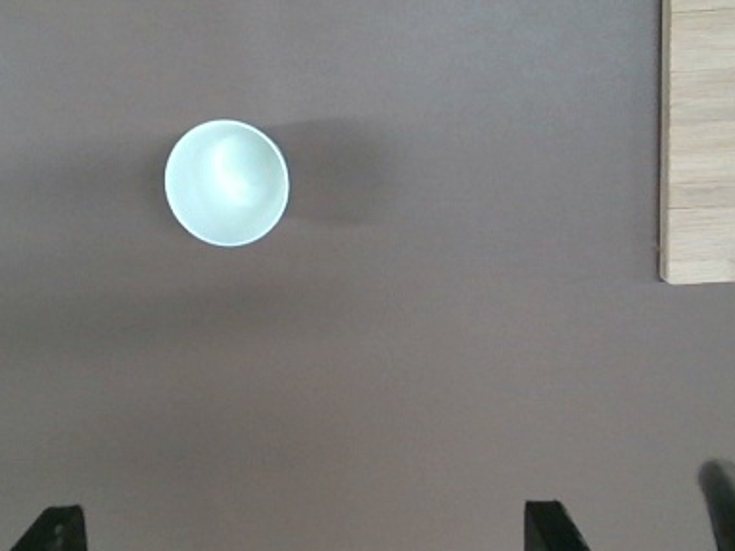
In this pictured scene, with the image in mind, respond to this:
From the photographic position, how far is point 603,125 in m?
0.517

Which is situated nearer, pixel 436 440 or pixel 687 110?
pixel 687 110

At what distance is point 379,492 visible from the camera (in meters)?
0.589

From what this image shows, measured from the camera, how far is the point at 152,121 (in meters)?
0.521

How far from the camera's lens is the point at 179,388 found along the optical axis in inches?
22.47

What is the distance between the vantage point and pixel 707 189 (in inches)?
20.28

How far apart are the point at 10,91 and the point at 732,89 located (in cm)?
50.1

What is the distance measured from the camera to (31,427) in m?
0.581

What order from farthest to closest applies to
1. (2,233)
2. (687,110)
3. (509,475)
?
(509,475) → (2,233) → (687,110)

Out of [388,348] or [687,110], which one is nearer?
[687,110]

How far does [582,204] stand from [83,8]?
376 mm

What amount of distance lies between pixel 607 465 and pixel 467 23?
348 mm

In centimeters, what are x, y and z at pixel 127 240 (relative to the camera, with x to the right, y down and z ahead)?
(-17.7, -2.6, 54.3)

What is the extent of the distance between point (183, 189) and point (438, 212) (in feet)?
0.588

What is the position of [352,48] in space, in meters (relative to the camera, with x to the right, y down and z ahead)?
(-0.011, -0.157, 0.506)

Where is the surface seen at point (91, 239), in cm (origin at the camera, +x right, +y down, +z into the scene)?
(-20.4, -2.7, 54.3)

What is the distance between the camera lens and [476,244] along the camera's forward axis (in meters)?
0.539

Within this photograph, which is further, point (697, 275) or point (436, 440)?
point (436, 440)

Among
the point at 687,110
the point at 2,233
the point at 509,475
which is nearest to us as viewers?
the point at 687,110

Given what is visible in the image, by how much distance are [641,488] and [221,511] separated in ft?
1.081

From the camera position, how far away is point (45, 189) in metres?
0.534

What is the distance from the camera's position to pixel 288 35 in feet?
1.657

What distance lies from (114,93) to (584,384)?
405mm
